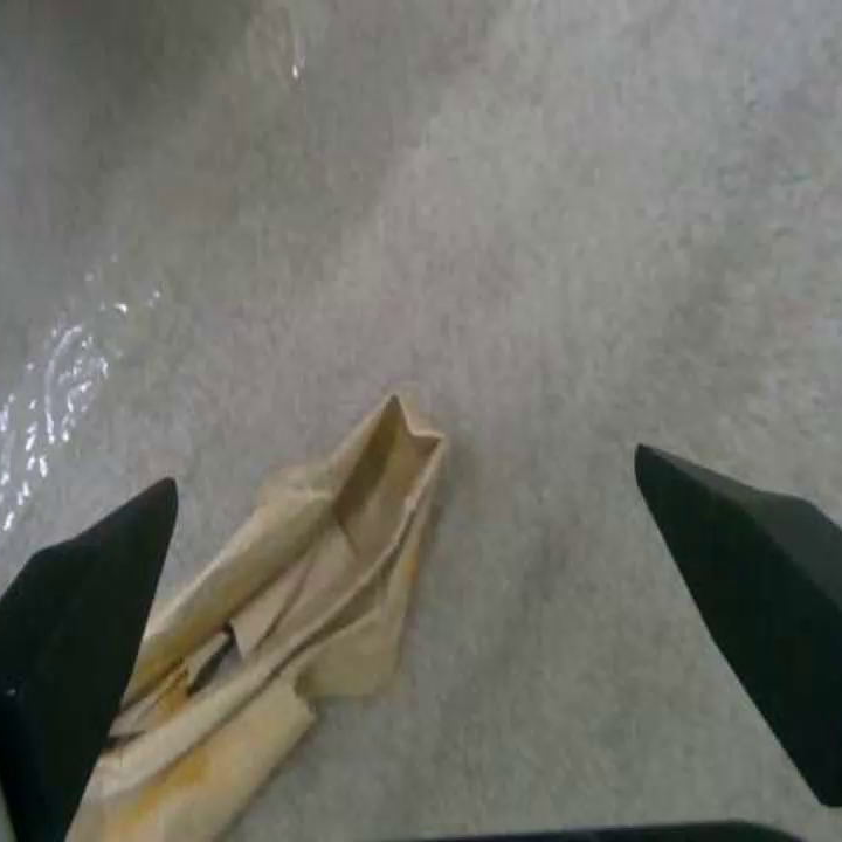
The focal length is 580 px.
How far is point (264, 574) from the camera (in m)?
0.21
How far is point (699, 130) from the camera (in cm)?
26.6
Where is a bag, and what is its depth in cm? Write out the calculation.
Pixel: (305, 609)
Edge pixels: (193, 581), (322, 700)
Span in pixels = √((322 − 193)² + (700 − 581)²) = 176 px
True span ≈ 6.3 cm
Depth = focal length × true span / span in pixels = 580 × 6.3 / 176 = 20.8 cm
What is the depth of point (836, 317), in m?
0.24
